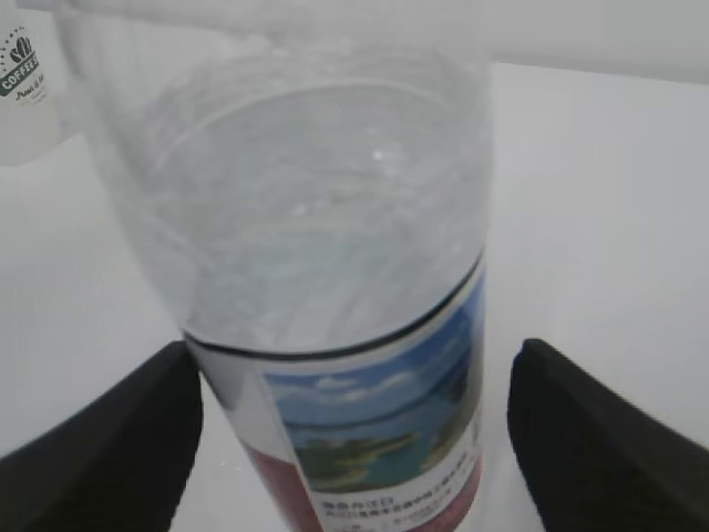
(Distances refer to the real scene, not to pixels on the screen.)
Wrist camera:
(1) Can you estimate how far point column 664, row 50 is from point column 626, row 380?
Solution: 0.267 m
(2) Can you estimate how far the bottle near column 366, row 422 is from point column 317, row 149?
Solution: 0.289 m
(3) Can you estimate how far point column 689, row 309 is from point column 98, row 361?
Solution: 0.261 m
(4) Can you estimate how far point column 661, row 448 is from point column 447, row 81?
Solution: 0.373 m
(5) Which one's nearer, point column 447, row 81 or point column 98, row 361?
Solution: Point column 98, row 361
(6) How far is the bottle near column 366, row 422 from where the picture was taken?
Solution: 0.096 m
(7) Along the viewing direction, how far away is point column 626, row 380?
Solution: 0.209 m
